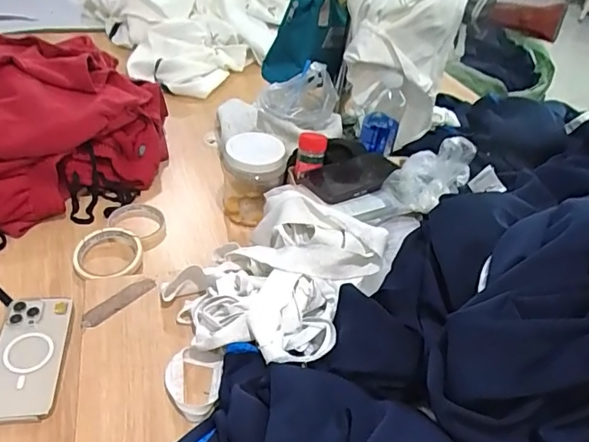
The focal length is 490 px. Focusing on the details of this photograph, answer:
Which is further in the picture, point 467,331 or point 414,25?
point 414,25

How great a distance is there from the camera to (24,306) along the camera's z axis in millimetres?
596

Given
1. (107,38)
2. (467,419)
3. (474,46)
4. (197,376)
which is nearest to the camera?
(467,419)

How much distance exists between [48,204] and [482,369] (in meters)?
0.634

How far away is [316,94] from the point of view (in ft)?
2.791

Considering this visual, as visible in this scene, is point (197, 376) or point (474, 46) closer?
point (197, 376)

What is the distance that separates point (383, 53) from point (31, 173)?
1.874ft

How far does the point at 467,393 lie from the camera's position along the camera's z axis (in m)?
0.398

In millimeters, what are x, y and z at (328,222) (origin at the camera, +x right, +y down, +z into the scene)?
(42, 2, 633)

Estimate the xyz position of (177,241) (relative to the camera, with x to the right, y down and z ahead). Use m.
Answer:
(-0.184, 0.033, 0.765)

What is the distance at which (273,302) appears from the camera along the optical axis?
55.9 centimetres

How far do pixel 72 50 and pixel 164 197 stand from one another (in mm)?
298

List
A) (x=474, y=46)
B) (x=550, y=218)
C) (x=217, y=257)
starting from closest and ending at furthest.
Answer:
(x=550, y=218) < (x=217, y=257) < (x=474, y=46)

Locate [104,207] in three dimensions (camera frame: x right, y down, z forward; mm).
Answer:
(-307, -21, 784)

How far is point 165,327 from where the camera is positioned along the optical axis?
577 millimetres

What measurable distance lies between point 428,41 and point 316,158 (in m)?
0.249

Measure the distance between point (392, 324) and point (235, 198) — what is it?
42.3 cm

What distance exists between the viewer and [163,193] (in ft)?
2.749

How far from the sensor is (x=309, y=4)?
0.843 metres

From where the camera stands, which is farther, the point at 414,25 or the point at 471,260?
the point at 414,25

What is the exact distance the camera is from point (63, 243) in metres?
0.712

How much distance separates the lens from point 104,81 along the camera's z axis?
826 millimetres

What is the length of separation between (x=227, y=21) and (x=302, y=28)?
44.7 cm
